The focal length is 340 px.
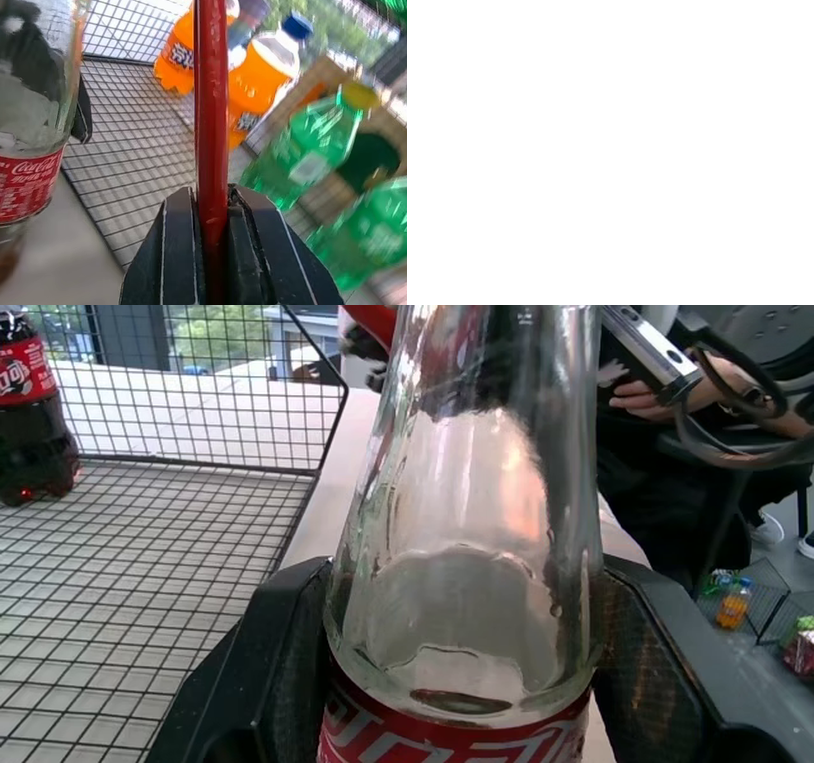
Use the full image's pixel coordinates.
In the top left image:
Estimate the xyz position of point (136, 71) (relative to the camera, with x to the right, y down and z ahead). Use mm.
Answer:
(-84, -102, 426)

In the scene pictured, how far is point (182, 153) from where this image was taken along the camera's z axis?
0.356 metres

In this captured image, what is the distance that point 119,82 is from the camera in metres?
0.385

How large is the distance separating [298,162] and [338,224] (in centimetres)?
7.4

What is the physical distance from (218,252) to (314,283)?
20 mm

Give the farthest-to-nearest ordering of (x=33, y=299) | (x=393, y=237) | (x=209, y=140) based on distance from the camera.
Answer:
(x=393, y=237) > (x=33, y=299) > (x=209, y=140)

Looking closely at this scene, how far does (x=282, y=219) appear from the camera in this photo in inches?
2.92

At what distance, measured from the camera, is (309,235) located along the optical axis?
38.4cm

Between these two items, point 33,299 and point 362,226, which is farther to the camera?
point 362,226

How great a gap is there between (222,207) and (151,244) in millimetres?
17

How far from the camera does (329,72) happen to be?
0.478m

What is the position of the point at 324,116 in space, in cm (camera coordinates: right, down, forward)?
(9.7, -2.9, 28.6)

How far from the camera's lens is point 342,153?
28.3 centimetres

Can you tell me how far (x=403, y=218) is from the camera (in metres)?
0.267

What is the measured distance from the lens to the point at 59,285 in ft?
0.630

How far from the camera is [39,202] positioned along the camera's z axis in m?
0.139

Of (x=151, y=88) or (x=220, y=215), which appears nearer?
(x=220, y=215)

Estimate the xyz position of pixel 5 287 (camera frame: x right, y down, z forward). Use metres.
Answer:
(-0.108, 0.074, 0.174)

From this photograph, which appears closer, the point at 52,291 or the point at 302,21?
the point at 52,291

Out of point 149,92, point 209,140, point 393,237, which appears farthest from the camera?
point 149,92

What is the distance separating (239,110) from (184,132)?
7.1cm

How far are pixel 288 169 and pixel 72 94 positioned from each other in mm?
213
